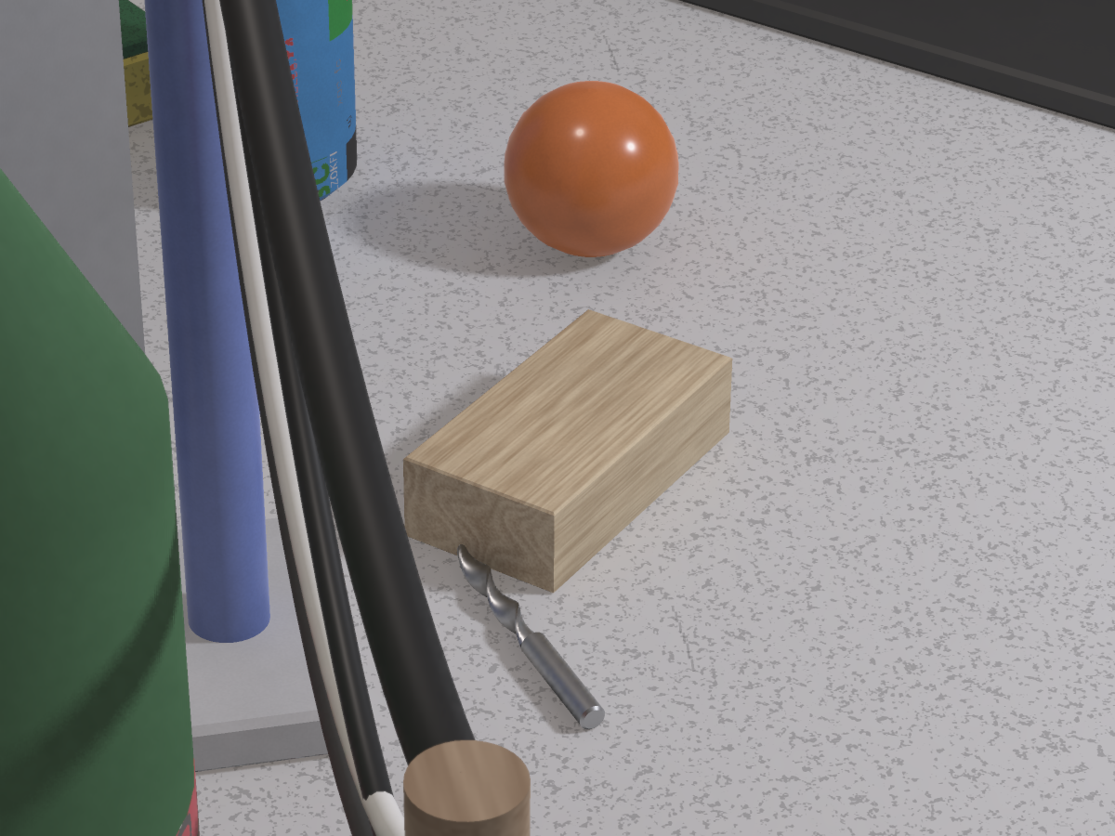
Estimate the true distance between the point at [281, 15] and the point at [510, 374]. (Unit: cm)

The distance from the point at [281, 15] to the point at [510, 374] is 16.4 cm.

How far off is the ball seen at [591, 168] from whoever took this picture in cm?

The distance between the lens and the ball seen at [591, 168] is 99.1 cm.

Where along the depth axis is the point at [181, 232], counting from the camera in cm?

Measured from the camera, the point at [181, 232] is 76.2 cm away.

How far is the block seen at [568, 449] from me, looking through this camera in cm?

From the lens, the block seen at [568, 449] is about 88.5 cm away.

